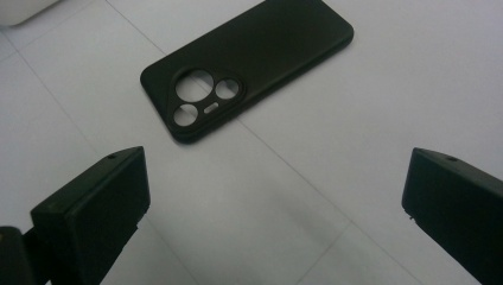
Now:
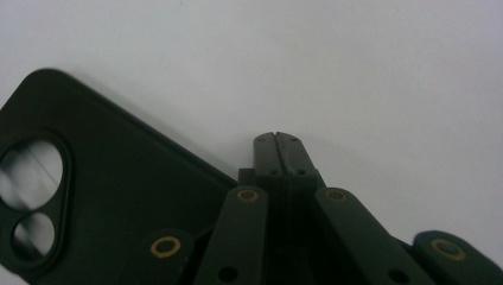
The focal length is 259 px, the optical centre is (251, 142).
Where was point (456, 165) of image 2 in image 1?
[442, 81]
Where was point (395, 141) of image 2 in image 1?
[406, 71]
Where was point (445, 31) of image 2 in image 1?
[426, 19]
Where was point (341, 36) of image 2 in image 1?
[368, 23]
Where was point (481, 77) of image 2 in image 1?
[449, 40]
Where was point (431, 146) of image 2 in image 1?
[426, 72]
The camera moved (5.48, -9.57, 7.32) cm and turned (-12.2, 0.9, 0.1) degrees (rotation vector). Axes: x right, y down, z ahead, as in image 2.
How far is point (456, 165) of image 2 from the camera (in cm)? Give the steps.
In image 1: (442, 81)
Lens distortion: small
Without the rotation = (442, 81) rotated by (12.2, -0.9, -0.1) degrees = (450, 20)
Parallax in y = 20 - 165 = -145 px
Pixels from centre = 20 - 142 = -122 px
Depth = (focal length · move down - pixels from centre · move ahead) / parallax = (259 · (-9.57) - (-122) · 7.32) / (-145) = (-2478.63 - (-893.04)) / (-145) = -1585.59 / (-145) = 10.9 cm
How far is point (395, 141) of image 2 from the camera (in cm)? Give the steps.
In image 1: (406, 71)
Lens distortion: small
Without the rotation = (406, 71) rotated by (12.2, -0.9, -0.1) degrees = (413, 8)
Parallax in y = 8 - 141 = -133 px
Pixels from centre = 8 - 142 = -134 px
Depth = (focal length · move down - pixels from centre · move ahead) / parallax = (259 · (-9.57) - (-134) · 7.32) / (-133) = (-2478.63 - (-980.88)) / (-133) = -1497.75 / (-133) = 11.3 cm
